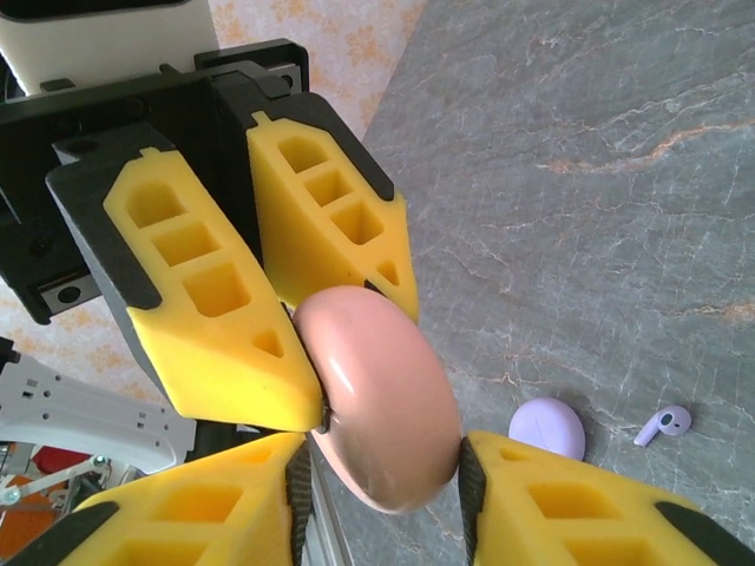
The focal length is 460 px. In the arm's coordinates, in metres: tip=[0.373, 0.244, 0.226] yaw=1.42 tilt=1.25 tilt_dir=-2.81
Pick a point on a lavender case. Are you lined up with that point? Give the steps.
Lavender case: at (547, 427)
Going straight down, the gripper lands at: (384, 452)
Gap right in the picture ≈ -0.092 m, ignoring height (the point only appears right of the landing spot because of the viewpoint)
Gap up in the picture ≈ 0.048 m
Picture right, in the arm's axes = (cos(yaw), sin(yaw)) = (cos(1.42), sin(1.42)) = (0.150, 0.989)
Picture up, in the arm's axes = (-sin(yaw), cos(yaw)) = (-0.989, 0.150)
Move = gap right * picture right + gap up * picture up = -0.092 * (0.150, 0.989) + 0.048 * (-0.989, 0.150) = (-0.061, -0.084) m
Goal = tip + move = (0.373, 0.244) + (-0.061, -0.084) = (0.312, 0.160) m
Distance to move = sqrt((-0.061)^2 + (-0.084)^2) = 0.104 m
Lined up (within 0.02 m)? 0.104 >= 0.02, so no
